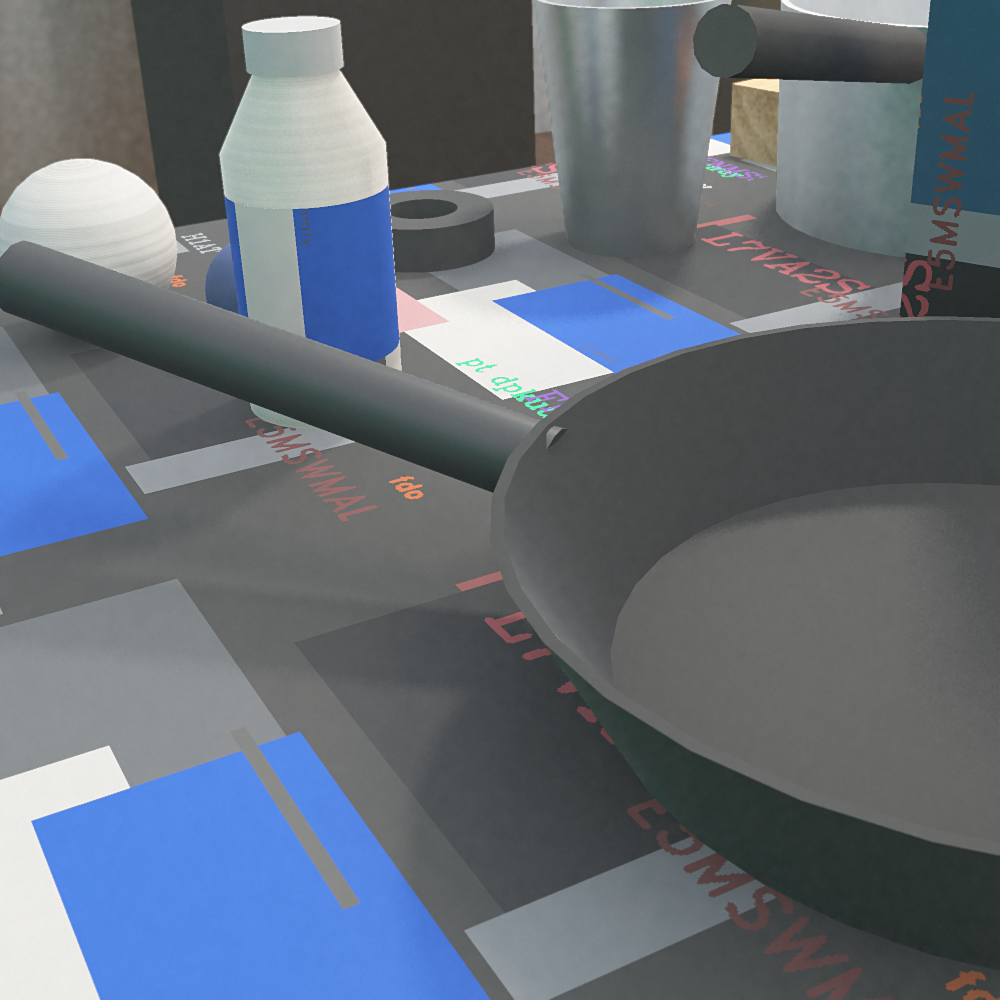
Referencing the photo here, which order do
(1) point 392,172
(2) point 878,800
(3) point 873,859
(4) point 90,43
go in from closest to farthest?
(3) point 873,859, (2) point 878,800, (1) point 392,172, (4) point 90,43

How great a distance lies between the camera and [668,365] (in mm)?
396

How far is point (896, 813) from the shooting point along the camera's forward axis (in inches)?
11.25

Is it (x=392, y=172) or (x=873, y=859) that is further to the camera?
(x=392, y=172)

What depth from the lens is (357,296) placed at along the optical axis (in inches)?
18.02

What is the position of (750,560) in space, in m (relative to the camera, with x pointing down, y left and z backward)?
(0.016, -0.066, -0.378)

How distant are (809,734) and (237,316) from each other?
189 mm

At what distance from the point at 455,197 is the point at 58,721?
381mm

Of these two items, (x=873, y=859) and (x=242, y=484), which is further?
(x=242, y=484)

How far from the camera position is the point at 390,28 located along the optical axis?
1.991 metres

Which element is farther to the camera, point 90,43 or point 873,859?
point 90,43

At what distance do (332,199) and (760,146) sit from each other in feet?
1.259

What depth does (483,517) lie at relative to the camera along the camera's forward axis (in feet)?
1.356

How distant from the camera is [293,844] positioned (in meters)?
0.290

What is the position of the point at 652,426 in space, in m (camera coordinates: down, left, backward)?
(-0.020, -0.041, -0.390)

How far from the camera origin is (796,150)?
640 mm

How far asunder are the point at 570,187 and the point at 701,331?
0.387ft

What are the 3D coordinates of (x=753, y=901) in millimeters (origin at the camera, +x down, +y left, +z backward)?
(76, -48, -271)

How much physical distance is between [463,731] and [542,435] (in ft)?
0.257

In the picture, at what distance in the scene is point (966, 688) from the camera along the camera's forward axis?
323 millimetres

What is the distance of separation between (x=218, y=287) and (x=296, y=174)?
102mm

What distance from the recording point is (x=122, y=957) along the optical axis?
0.865ft

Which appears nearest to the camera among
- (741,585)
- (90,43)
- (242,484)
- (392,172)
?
(741,585)
